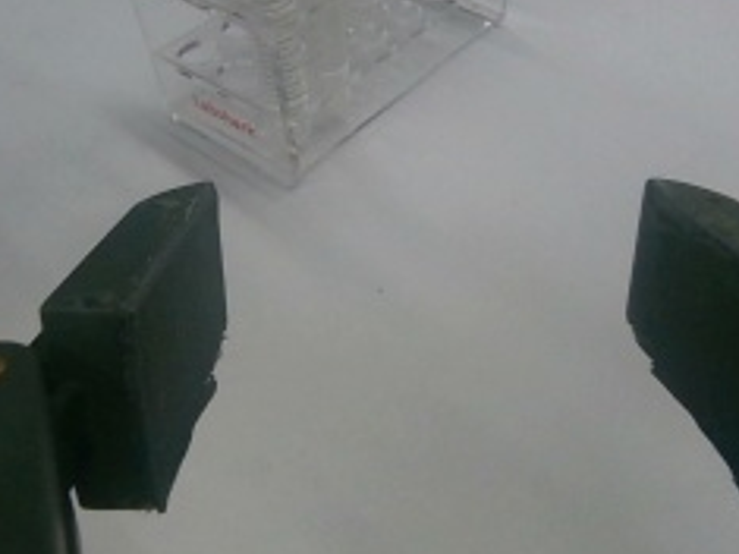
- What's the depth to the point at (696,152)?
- 10.8 in.
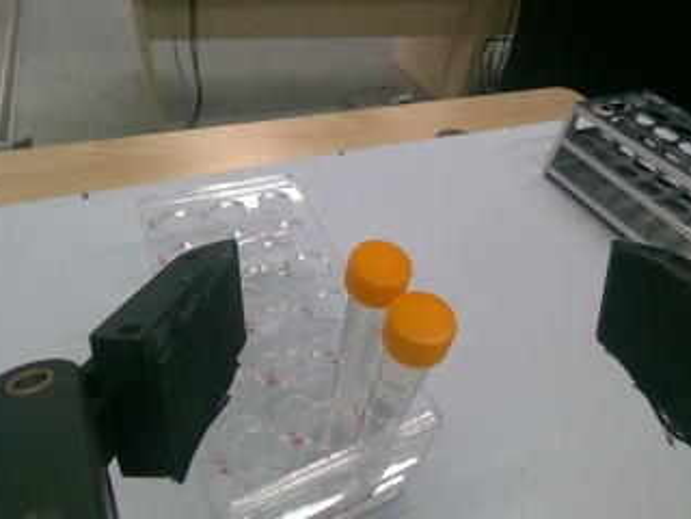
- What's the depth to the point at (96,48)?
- 79.3 in.
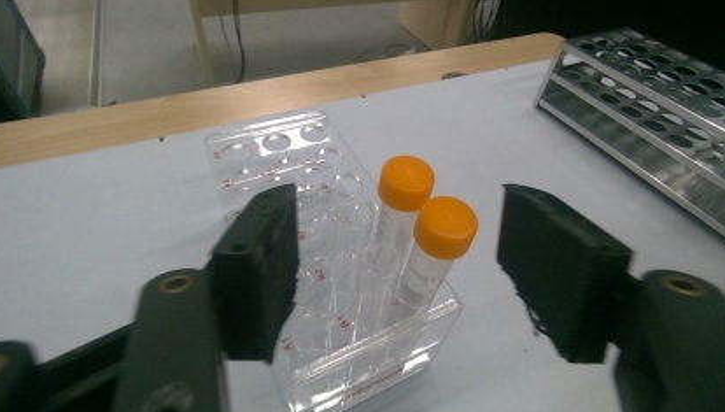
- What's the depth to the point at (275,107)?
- 16.2 in.
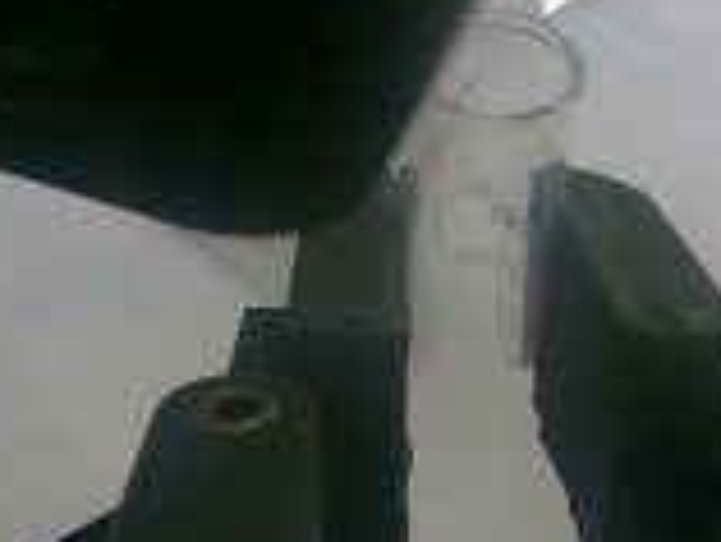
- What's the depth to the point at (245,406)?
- 2.9 in.
